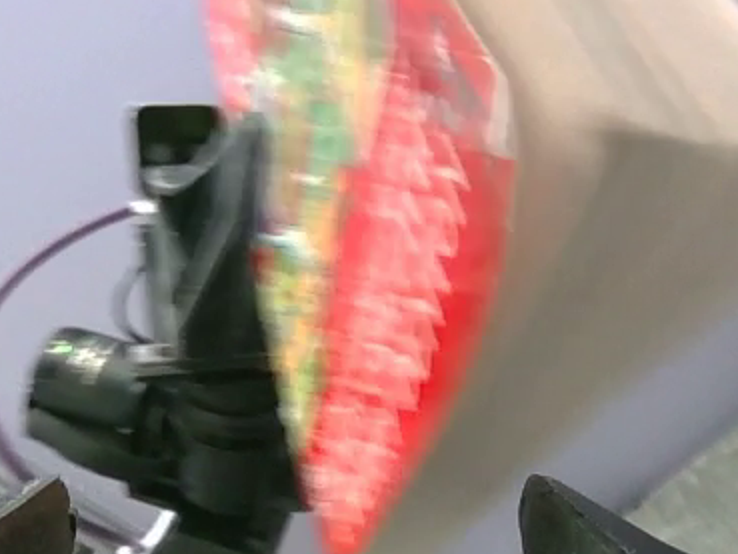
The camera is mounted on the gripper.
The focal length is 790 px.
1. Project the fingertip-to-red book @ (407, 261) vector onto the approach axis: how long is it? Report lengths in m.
about 0.007 m
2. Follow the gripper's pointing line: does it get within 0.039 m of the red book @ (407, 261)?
no
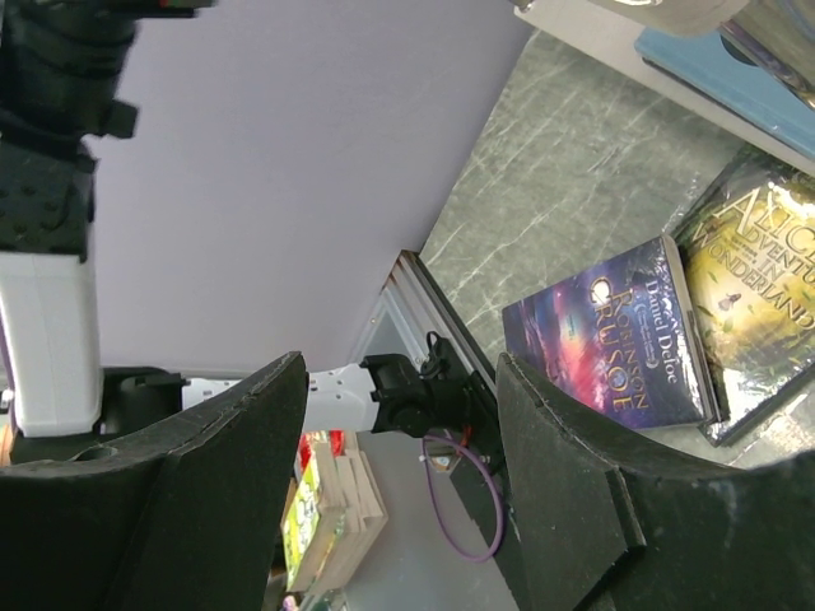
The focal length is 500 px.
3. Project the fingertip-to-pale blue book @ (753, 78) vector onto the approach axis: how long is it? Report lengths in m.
about 0.229 m
